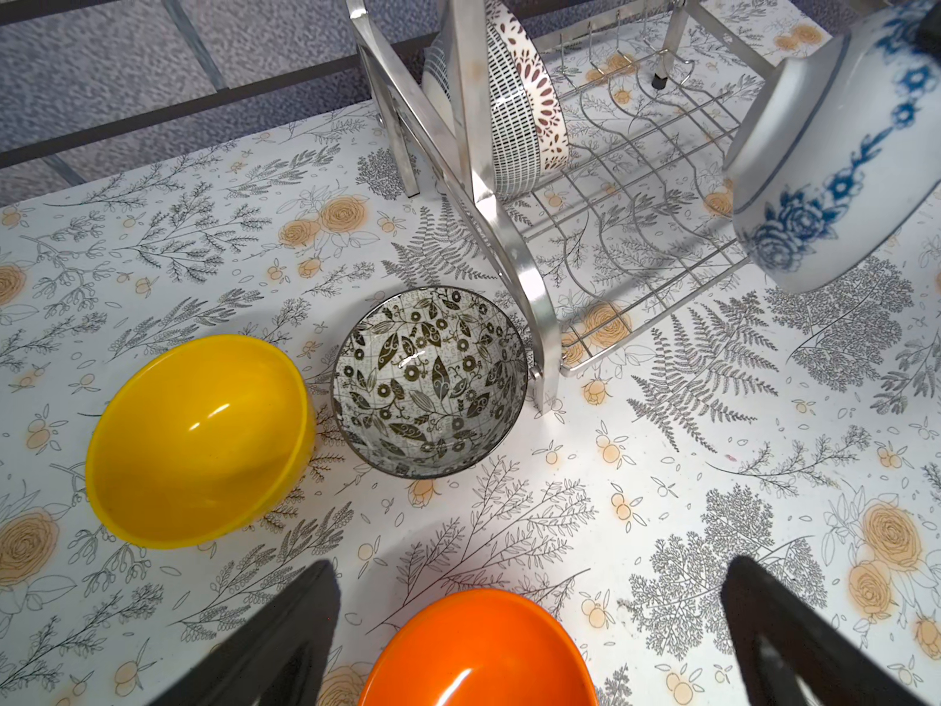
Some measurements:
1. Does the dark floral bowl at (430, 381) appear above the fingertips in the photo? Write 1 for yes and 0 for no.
1
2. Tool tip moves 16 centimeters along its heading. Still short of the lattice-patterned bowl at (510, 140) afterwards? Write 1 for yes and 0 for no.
1
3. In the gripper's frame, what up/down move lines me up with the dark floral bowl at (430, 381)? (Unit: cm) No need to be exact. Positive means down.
6
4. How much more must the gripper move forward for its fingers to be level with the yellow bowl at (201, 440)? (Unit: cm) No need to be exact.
14
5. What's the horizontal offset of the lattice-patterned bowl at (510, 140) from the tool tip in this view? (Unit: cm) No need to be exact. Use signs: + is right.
-1
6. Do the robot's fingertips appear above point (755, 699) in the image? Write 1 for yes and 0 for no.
1
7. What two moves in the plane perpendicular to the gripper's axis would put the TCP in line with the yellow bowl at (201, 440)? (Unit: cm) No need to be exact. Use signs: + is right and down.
[-21, 8]
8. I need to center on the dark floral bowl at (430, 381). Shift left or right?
left
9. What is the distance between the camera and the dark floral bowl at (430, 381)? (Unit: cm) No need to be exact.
29
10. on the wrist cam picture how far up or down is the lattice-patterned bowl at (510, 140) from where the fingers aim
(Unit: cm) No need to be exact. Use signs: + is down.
-9
